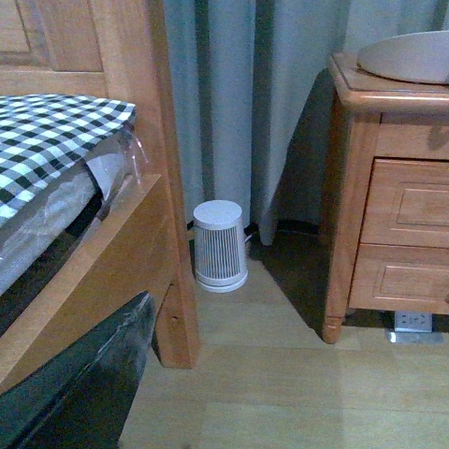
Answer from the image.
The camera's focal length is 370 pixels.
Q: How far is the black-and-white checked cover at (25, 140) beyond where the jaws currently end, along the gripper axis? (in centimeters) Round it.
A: 22 cm
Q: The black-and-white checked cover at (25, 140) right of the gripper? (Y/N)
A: N
